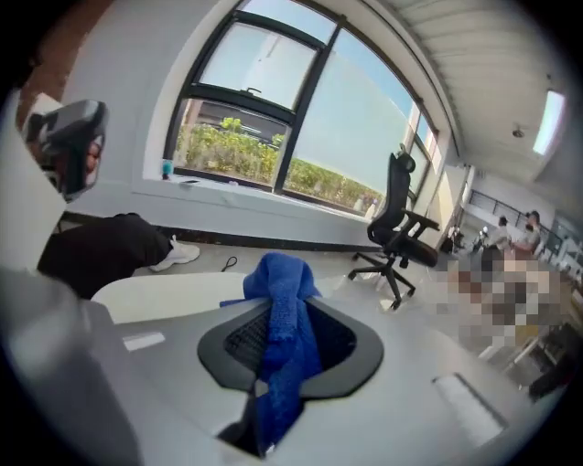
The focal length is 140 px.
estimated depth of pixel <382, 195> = 1.713 m
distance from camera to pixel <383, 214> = 0.852 m
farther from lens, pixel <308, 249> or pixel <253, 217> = Pixel <308, 249>
